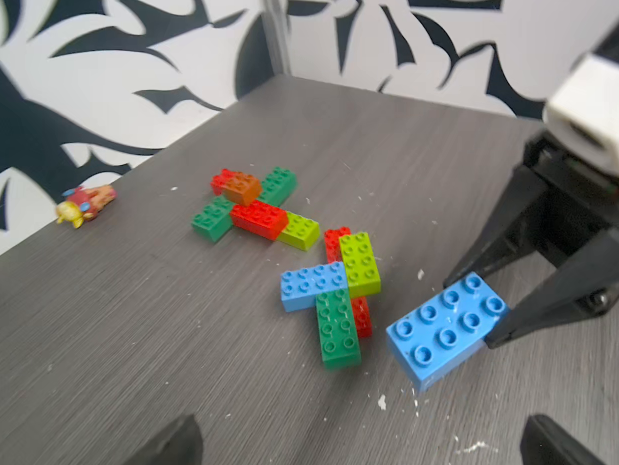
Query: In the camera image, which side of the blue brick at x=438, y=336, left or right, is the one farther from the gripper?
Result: right
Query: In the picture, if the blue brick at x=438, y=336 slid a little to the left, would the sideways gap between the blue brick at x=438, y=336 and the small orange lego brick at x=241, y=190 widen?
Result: no
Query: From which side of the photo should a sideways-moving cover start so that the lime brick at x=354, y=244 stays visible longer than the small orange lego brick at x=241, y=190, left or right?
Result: left
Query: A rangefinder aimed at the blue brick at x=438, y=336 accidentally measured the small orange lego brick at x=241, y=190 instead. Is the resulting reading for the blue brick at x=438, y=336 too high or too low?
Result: too high
